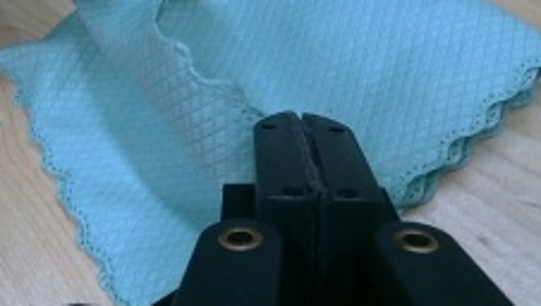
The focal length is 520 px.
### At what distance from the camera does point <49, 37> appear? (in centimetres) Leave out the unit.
16.4

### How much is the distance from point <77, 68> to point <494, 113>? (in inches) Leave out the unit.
4.7

